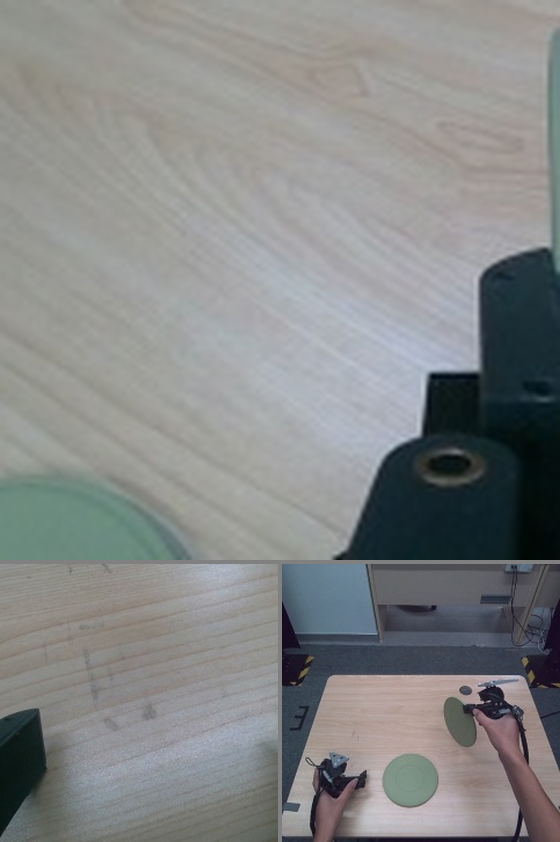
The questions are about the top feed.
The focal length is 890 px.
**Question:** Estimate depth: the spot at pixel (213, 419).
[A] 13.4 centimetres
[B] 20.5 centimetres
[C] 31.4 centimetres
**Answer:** [C] 31.4 centimetres

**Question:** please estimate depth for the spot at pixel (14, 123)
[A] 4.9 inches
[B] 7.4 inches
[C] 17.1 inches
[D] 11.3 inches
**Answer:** [C] 17.1 inches

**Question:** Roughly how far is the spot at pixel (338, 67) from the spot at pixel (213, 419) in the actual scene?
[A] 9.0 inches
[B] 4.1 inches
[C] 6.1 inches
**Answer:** [C] 6.1 inches

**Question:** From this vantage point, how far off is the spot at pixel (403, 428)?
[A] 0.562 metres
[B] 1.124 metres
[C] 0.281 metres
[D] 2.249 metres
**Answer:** [C] 0.281 metres

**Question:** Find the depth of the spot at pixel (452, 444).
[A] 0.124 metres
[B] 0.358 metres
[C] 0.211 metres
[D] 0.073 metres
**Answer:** [D] 0.073 metres

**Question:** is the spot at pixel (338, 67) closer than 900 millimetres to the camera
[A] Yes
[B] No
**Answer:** [A] Yes

